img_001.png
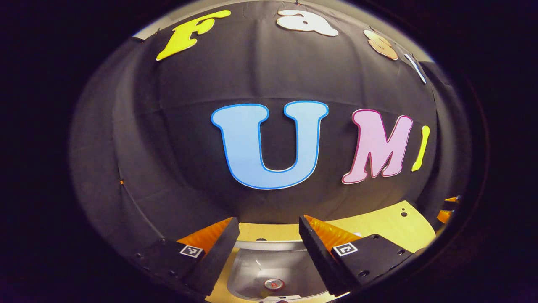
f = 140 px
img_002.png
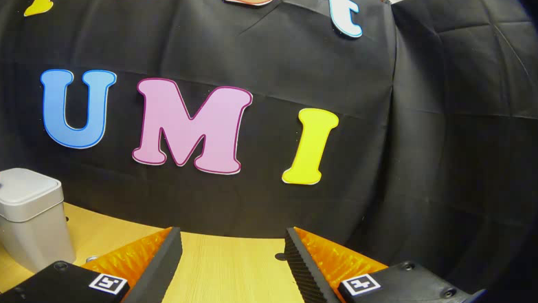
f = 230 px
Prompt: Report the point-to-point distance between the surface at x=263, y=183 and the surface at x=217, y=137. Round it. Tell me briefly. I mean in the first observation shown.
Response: My estimate is 22 cm.

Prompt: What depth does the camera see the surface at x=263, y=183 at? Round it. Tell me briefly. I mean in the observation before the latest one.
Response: Depth: 43 cm.

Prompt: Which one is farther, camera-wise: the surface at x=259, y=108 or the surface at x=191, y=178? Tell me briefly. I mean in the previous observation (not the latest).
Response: The surface at x=191, y=178 is the more distant one.

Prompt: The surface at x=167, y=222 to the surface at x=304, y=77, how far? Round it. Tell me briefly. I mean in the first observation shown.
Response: ~83 cm

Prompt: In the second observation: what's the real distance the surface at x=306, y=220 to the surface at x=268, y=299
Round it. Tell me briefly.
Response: Somewhere around 44 cm.

